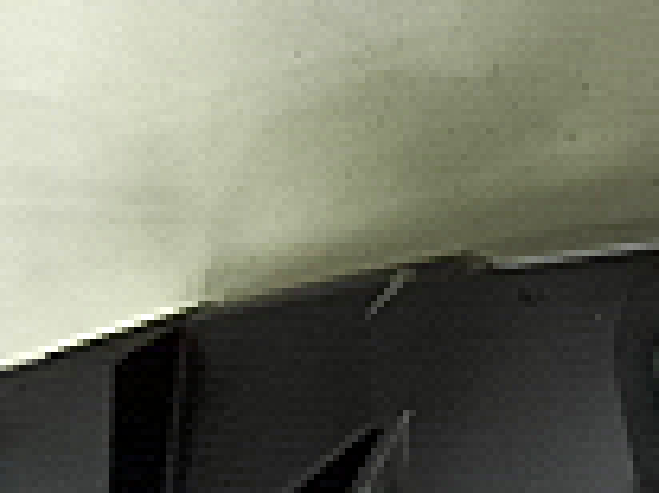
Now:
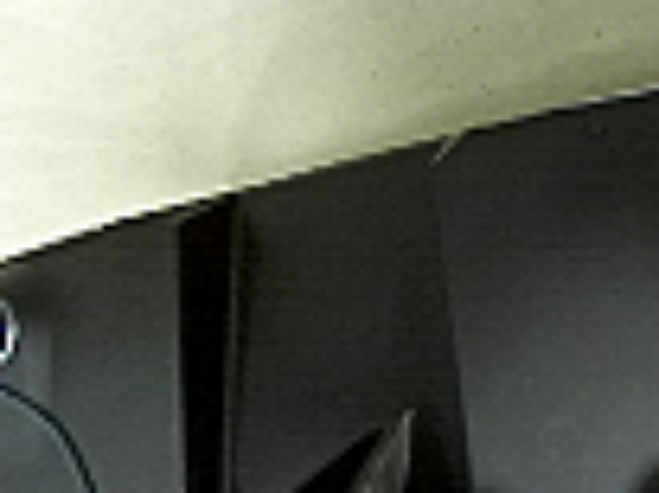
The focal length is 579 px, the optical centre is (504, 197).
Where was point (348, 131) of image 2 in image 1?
[322, 228]
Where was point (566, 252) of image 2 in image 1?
[497, 433]
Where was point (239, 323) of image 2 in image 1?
[176, 466]
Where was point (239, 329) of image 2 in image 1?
[176, 473]
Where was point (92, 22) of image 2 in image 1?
[80, 111]
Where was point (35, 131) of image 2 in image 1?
[18, 217]
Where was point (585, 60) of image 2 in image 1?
[558, 164]
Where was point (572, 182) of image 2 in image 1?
[505, 355]
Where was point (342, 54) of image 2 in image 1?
[318, 150]
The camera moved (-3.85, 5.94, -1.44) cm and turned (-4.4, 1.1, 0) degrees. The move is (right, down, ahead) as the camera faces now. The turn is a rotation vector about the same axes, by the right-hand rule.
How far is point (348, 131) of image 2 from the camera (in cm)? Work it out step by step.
Match in image 1: (322, 228)
Lens distortion: small
Corrected for the turn = (322, 228) rotated by (4.4, -1.1, 0) degrees = (310, 184)
Disparity in y = 184 - 131 = 53 px
Pixels from centre = 184 - 197 = -13 px
Depth = (focal length · move down - pixels from centre · move ahead) / disparity = (579 · 5.94 - (-13) · (-1.44)) / 53 = (3439.26 - 18.72) / 53 = 3420.54 / 53 = 64.5 cm
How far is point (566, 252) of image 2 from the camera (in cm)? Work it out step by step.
Match in image 1: (497, 433)
Lens distortion: small
Corrected for the turn = (497, 433) rotated by (4.4, -1.1, 0) degrees = (486, 383)
Disparity in y = 383 - 252 = 131 px
Pixels from centre = 383 - 197 = 186 px
Depth = (focal length · move down - pixels from centre · move ahead) / disparity = (579 · 5.94 - 186 · (-1.44)) / 131 = (3439.26 - (-267.84)) / 131 = 3707.1 / 131 = 28.3 cm
